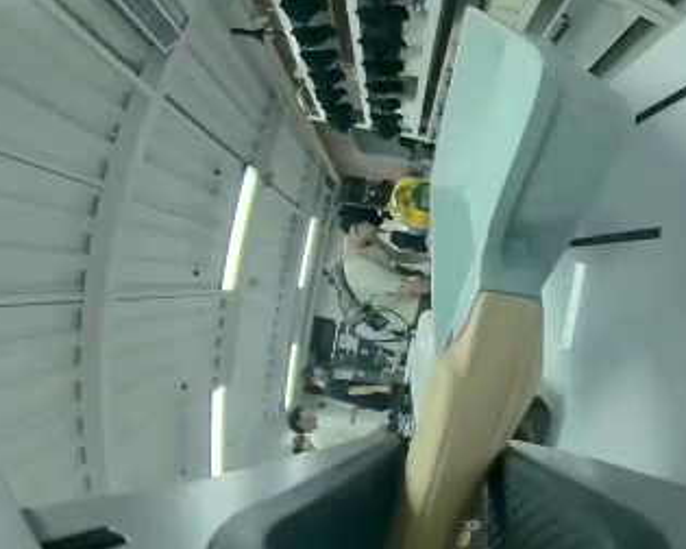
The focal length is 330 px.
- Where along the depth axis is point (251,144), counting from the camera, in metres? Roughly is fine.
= 4.2
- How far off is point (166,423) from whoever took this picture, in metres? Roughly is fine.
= 3.2
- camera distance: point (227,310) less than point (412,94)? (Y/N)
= N
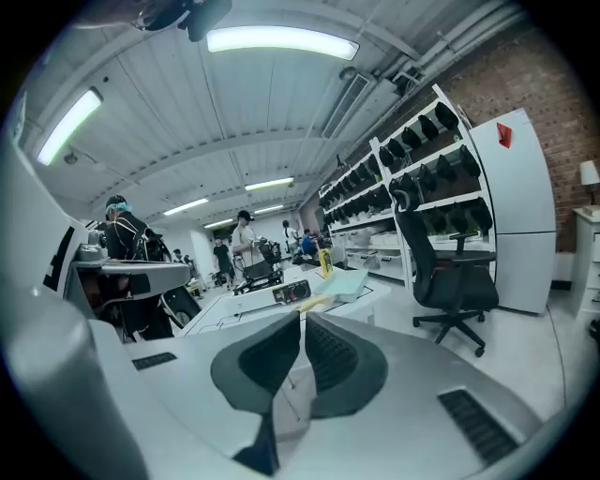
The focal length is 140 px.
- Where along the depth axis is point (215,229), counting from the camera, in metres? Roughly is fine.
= 4.9
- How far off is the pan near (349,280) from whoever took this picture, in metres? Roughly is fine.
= 0.5
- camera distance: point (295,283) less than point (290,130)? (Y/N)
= Y
